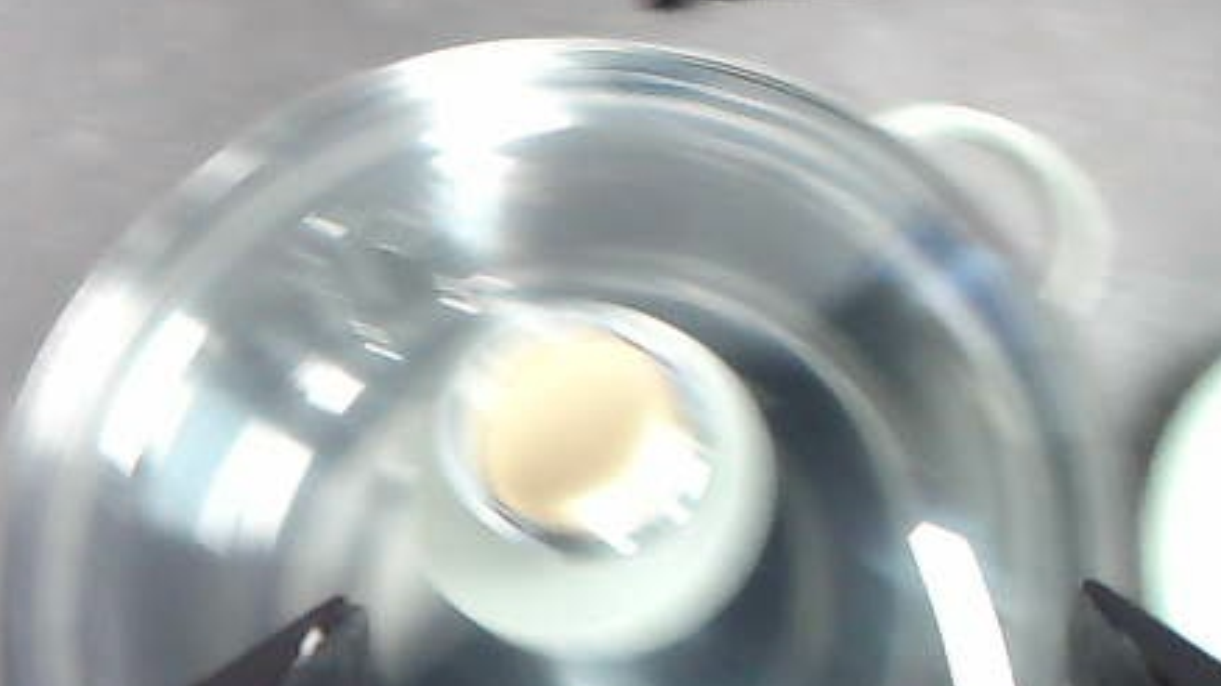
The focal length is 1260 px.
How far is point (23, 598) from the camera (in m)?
0.27
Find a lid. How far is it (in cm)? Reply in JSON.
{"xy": [603, 361], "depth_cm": 23.5}
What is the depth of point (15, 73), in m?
0.47
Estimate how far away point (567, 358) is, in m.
0.23
